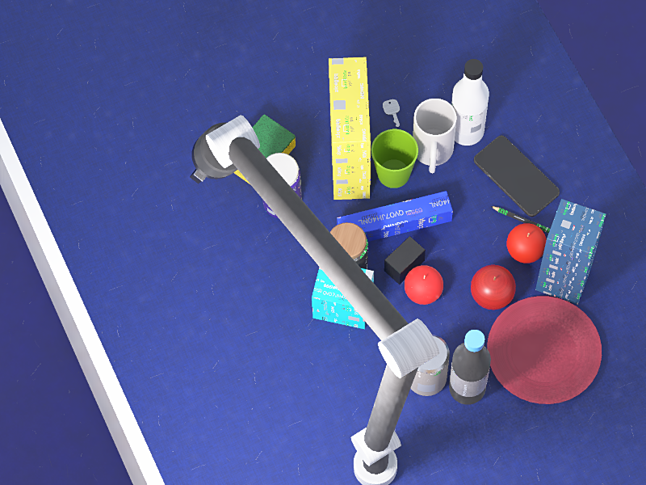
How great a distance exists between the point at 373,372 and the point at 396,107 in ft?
1.589

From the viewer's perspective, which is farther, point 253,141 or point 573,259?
point 573,259

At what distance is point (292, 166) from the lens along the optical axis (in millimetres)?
3254

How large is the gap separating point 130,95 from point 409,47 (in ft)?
1.632

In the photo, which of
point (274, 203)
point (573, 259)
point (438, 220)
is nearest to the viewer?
point (274, 203)

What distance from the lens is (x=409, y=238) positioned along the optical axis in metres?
3.290

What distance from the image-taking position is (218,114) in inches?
135.51

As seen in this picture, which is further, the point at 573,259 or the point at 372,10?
the point at 372,10

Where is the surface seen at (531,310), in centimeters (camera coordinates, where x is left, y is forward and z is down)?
(-34.5, 327.9, 11.3)

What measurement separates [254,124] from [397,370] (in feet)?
3.280

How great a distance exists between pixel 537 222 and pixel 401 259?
25.3 centimetres

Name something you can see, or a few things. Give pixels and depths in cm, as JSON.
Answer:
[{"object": "mug", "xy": [434, 132], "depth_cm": 341.7}]

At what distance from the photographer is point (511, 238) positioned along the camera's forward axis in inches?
129.43

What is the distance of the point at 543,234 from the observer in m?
3.295

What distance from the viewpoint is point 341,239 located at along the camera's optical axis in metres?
3.219

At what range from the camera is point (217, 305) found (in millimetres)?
3305

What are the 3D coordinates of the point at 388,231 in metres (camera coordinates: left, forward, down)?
(-0.110, 3.326, -0.018)

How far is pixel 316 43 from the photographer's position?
11.458 feet
